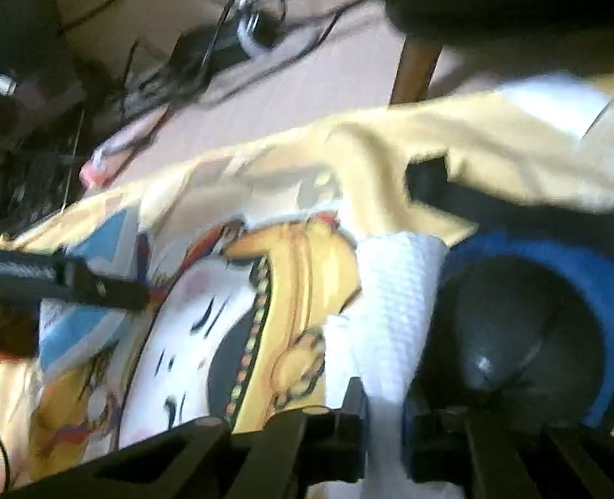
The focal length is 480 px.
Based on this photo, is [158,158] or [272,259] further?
[158,158]

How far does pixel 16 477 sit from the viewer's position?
10.89 inches

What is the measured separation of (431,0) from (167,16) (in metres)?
0.397

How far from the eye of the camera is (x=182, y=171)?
0.391 metres

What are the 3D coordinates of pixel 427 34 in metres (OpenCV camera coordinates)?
(0.059, -0.114, 0.232)

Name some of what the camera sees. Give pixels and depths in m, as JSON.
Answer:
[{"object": "white paper tissue", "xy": [396, 305], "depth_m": 0.150}]

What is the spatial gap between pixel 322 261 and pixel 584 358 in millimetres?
141

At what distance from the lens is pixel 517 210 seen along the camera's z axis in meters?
0.194

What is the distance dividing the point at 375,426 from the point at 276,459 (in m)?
0.054

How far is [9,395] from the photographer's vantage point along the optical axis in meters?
0.340

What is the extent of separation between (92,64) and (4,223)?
0.227 meters

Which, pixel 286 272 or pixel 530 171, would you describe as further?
pixel 286 272

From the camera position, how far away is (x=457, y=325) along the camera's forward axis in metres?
0.164

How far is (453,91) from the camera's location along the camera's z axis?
28.7 cm

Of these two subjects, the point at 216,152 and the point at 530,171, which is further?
the point at 216,152

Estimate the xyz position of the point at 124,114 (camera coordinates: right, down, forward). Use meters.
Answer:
(-0.217, -0.158, 0.531)

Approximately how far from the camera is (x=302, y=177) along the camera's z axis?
11.92 inches

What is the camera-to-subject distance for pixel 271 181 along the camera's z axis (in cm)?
31.8
